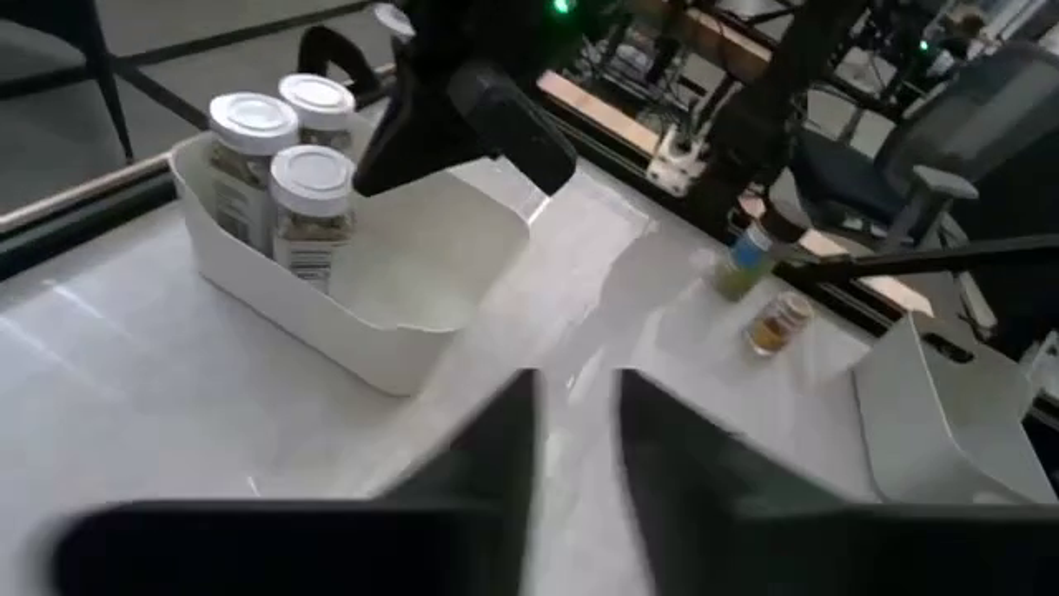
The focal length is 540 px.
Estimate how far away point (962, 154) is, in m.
1.716
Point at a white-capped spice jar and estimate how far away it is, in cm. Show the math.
Location: (252, 118)
Opposite edges: (250, 245), (254, 93)
Size in the image = √((254 − 250)² + (245 − 93)²) = 152 px
True size ≈ 8.6 cm
Depth = focal length × true size ÷ size in the image = 540 × 8.6 ÷ 152 = 30.6 cm
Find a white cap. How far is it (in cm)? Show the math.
Location: (310, 187)
Opposite edges: (307, 214), (315, 146)
Size in the image = √((315 − 307)² + (214 − 146)²) = 68 px
True size ≈ 3.8 cm
Depth = focal length × true size ÷ size in the image = 540 × 3.8 ÷ 68 = 30.2 cm
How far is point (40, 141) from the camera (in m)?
1.411
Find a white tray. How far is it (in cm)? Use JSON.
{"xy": [439, 240], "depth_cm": 40.4}
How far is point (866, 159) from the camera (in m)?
2.111
